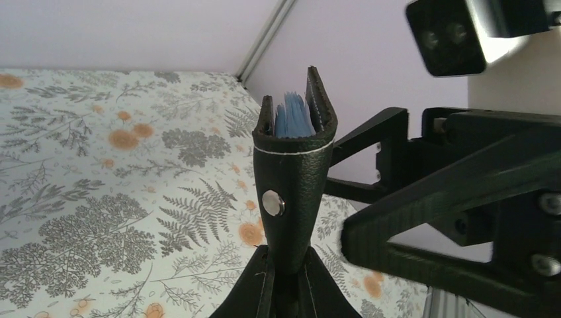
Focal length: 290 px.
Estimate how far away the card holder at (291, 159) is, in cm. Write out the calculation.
Physical span: about 1.8 cm
Edge pixels: (253, 162), (326, 175)
Apparent span = sqrt((326 - 253)^2 + (175 - 162)^2) = 74 px
Distance from the camera = focal length * physical span / apparent span = 290 * 1.8 / 74 = 7.1 cm
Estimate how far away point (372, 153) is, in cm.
66.8
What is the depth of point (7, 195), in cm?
29.7
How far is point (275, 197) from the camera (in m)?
0.07
